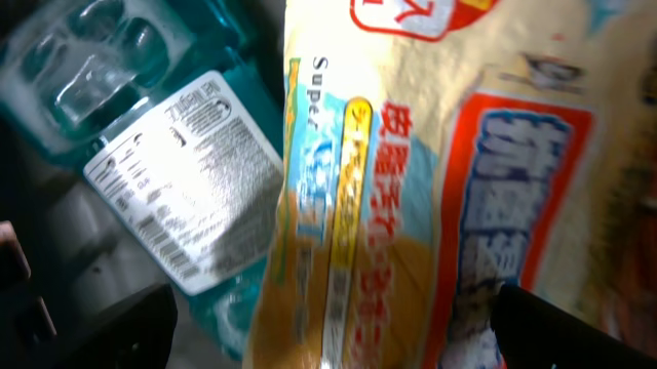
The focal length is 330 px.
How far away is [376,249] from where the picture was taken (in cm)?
8.1

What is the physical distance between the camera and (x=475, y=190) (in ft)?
0.275

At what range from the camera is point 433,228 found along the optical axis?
0.082 m

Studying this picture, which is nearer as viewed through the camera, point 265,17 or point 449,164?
point 449,164

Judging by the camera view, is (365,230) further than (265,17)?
No

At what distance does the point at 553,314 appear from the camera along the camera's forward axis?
0.071m

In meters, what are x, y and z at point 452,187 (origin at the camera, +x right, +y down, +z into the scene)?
(0.030, 0.000, 0.082)

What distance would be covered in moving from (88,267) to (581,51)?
8.06 inches

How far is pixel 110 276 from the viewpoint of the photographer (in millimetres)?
156

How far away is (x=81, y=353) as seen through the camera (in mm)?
63

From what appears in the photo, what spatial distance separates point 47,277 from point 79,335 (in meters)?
0.125

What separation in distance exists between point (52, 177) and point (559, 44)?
191mm

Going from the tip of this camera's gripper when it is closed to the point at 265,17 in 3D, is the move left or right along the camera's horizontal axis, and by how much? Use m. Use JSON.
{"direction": "left", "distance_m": 0.023}

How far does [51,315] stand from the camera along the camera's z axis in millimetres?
161

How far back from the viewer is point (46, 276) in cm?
15.6

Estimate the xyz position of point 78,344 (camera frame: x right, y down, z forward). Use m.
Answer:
(-0.048, 0.030, 0.063)

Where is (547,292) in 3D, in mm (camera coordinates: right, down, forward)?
(63, 31, 96)

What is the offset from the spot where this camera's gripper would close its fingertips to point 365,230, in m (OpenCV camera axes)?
(0.009, -0.023, -0.014)

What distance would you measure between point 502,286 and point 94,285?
174mm

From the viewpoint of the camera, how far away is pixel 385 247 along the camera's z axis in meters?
0.081

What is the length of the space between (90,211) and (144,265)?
1.31 inches

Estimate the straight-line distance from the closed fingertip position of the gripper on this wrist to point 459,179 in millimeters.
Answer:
50
